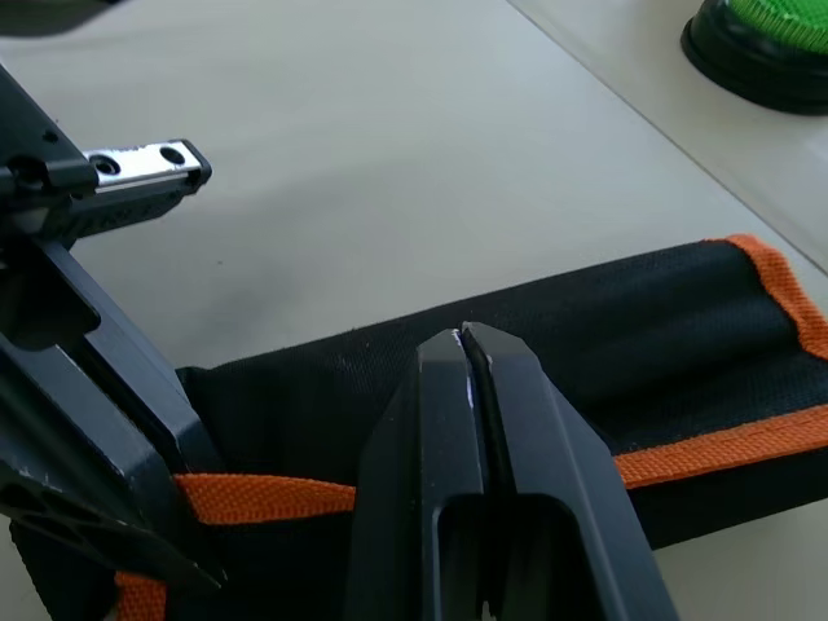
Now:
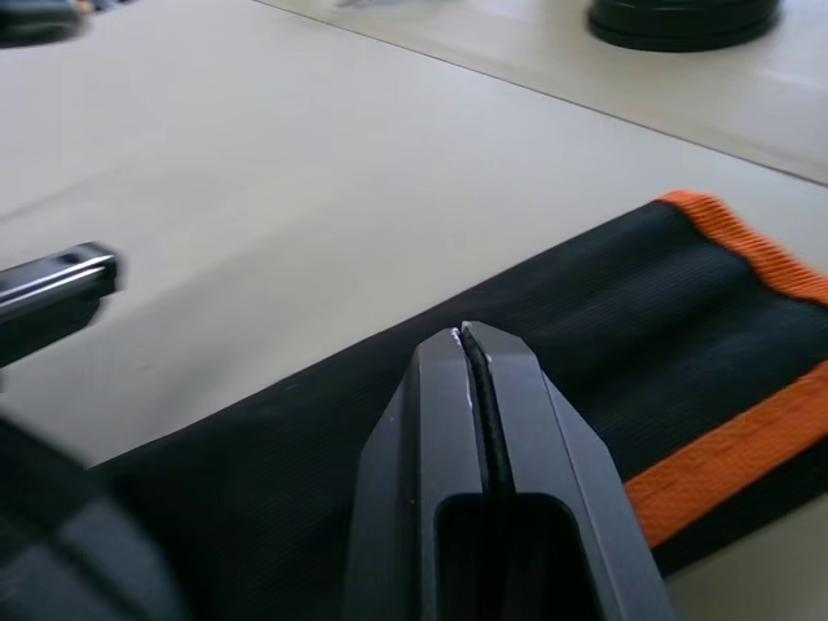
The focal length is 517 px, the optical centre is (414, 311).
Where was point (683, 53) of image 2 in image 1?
[759, 107]
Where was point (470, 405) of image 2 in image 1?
on the gripper
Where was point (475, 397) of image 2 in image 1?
on the gripper
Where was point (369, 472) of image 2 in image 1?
on the gripper
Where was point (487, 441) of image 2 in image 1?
on the gripper
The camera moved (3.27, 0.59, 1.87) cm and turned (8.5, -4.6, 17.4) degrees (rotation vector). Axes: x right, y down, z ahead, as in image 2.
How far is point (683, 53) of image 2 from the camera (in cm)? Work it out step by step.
Match in image 1: (759, 107)
Lens distortion: small
Corrected for the turn = (759, 107) rotated by (-8.5, 4.6, -17.4) degrees = (732, 85)
Shift in x = 732 − 683 = 49 px
Pixels from centre = 732 − 414 = 318 px
Depth = (focal length × move right − pixels from centre × move ahead) / shift = (517 × 3.27 − 318 × 1.87) / 49 = (1690.59 − 594.66) / 49 = 1095.93 / 49 = 22.4 cm
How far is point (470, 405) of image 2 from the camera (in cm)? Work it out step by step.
Match in image 1: it moves with the camera, so can't triangulate
Depth ≈ 6.8 cm
